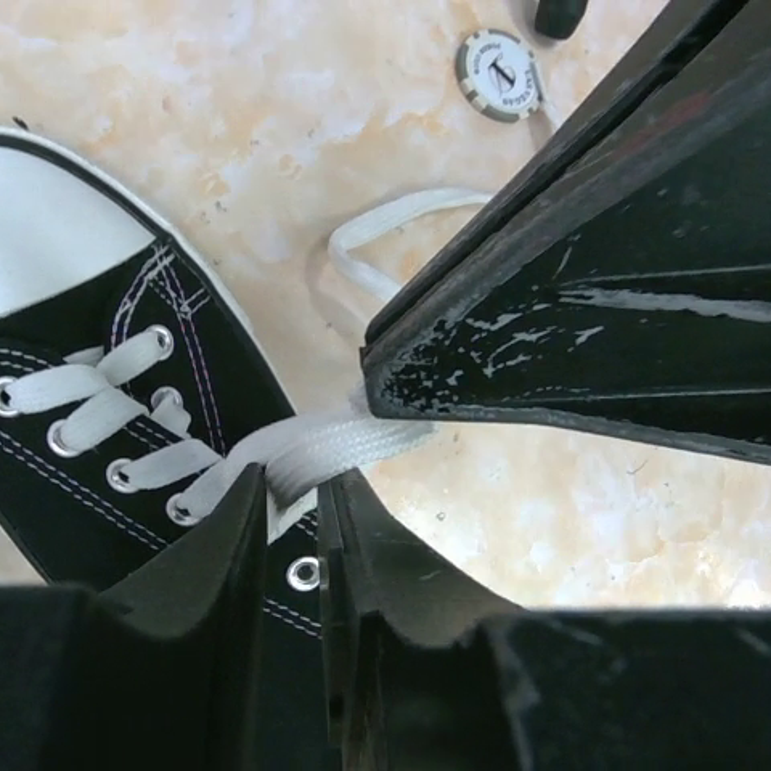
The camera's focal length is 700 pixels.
### Suppose a robot labels objects in order along a horizontal pass, and the round grey-and-white token at (495,60) gets a later label than the sneaker. Did it start at the left or right?
left

### Which way does the sneaker slide in the picture if it's pulled toward the round grey-and-white token at (495,60), left or right?
right

### If this photo were rotated 180 degrees, which would then sit nearer the top edge, the round grey-and-white token at (495,60) or the sneaker?
the sneaker

### If the image were displayed upside down on a monitor, which of the round grey-and-white token at (495,60) or the sneaker would a viewer see further up the screen?
the sneaker

### If the camera focused exactly on the round grey-and-white token at (495,60), would the sneaker be blurred because it lies in front of the focus or behind the focus?
in front of the focus

### Which of the sneaker or the round grey-and-white token at (495,60) would a ball rolled straight from the camera at constant speed hit first, if aimed at each in turn?
the sneaker

